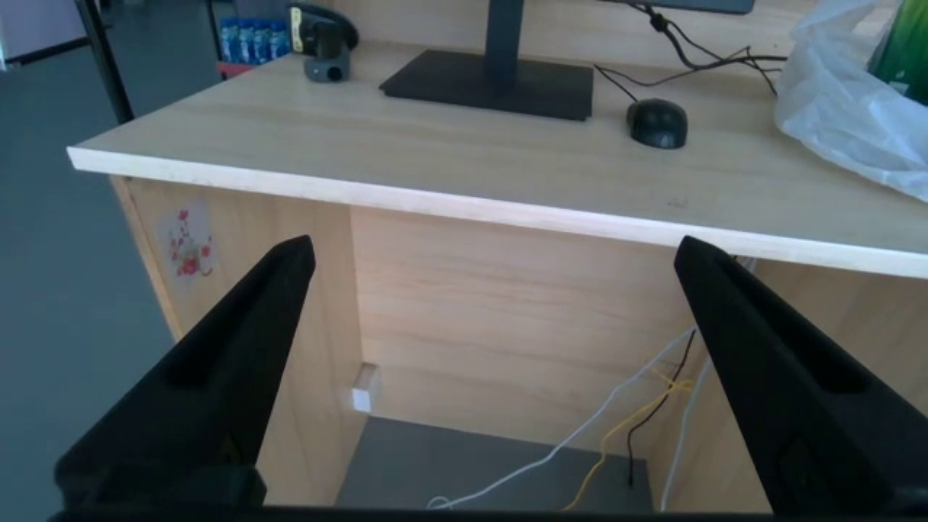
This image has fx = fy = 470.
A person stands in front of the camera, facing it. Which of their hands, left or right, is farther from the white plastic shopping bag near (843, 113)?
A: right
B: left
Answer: A
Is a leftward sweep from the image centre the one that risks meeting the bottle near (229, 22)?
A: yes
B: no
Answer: A
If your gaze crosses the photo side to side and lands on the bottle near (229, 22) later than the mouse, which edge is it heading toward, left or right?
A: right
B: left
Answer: B
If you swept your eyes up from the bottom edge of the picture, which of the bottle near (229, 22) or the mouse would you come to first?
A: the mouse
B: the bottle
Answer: A
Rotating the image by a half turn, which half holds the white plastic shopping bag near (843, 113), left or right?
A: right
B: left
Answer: B
